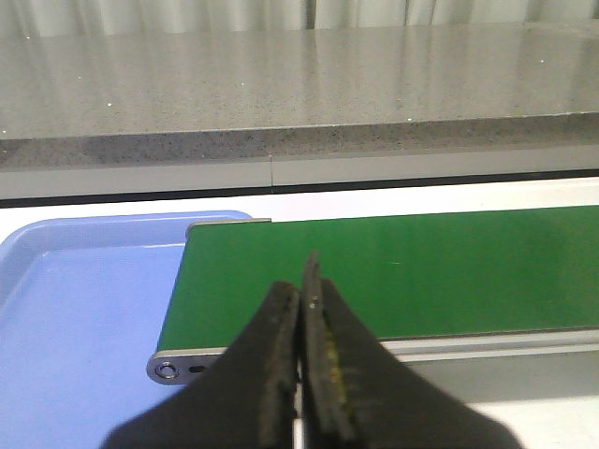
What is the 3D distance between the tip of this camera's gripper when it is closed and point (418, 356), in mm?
229

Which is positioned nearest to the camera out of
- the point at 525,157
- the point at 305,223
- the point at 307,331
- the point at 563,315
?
the point at 307,331

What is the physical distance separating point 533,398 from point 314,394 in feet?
1.11

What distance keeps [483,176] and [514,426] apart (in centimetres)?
35.8

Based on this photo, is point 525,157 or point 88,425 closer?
point 88,425

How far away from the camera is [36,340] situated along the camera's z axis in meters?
0.39

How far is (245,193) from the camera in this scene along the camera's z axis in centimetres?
60.8

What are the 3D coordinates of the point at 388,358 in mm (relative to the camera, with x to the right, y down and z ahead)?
(15, 25, 76)

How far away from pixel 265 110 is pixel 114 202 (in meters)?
0.23

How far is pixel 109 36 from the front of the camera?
38.67 inches

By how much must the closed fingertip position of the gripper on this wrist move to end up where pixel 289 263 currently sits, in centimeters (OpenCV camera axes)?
(-0.8, 1.4, 26.1)

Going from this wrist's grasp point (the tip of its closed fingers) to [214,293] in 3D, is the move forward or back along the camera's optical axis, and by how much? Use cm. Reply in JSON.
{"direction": "forward", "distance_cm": 23.1}

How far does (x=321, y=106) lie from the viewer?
62.1 centimetres

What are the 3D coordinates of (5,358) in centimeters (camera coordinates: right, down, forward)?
(-23.8, 12.4, 37.6)

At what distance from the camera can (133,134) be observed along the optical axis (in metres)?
0.55

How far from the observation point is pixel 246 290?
35.0 cm

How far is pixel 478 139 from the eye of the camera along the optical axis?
22.90 inches

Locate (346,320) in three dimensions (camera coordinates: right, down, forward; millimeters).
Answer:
(9, 22, 90)

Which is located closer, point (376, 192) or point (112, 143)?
point (112, 143)

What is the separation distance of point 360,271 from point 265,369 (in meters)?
0.30

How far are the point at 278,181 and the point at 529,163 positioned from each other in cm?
32.8

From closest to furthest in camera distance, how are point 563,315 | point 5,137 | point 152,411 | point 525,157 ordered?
point 152,411
point 563,315
point 5,137
point 525,157

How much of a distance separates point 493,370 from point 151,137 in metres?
0.43

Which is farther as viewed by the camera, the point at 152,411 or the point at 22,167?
the point at 22,167

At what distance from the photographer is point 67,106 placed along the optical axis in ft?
2.06

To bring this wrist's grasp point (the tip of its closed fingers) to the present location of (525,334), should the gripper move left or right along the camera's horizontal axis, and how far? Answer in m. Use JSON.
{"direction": "right", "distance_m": 0.152}

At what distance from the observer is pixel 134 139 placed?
0.55 m
